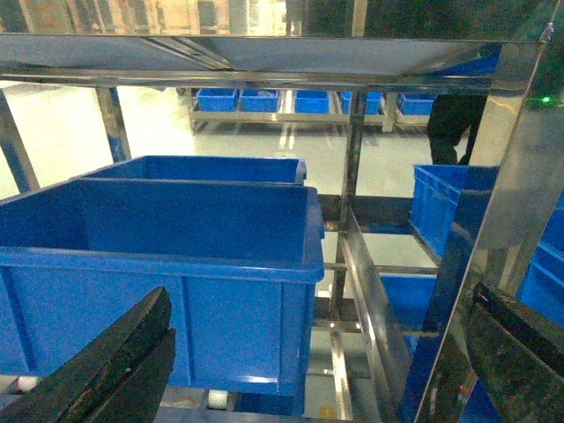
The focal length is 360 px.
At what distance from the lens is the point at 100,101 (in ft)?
3.051

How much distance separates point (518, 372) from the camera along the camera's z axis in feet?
0.252

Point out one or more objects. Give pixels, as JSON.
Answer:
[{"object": "crate", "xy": [167, 256]}]

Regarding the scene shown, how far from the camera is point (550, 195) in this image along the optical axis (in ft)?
0.658

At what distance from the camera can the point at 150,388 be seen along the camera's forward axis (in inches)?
3.51

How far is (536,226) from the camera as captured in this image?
211mm

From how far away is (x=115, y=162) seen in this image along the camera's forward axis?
926 mm

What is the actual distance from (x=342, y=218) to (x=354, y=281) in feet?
1.056

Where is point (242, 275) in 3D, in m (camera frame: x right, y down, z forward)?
(-0.045, 0.054, 0.342)

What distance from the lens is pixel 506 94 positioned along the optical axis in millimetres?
189

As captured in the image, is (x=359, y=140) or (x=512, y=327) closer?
(x=512, y=327)

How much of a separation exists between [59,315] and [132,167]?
62.0 cm

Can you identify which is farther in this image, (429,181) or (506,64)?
(429,181)

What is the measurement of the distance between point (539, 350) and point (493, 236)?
0.162m

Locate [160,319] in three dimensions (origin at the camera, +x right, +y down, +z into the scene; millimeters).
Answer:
(-34, 27, 94)

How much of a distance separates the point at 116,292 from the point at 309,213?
0.260 meters

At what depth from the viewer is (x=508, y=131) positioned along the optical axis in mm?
191

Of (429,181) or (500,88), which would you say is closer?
(500,88)
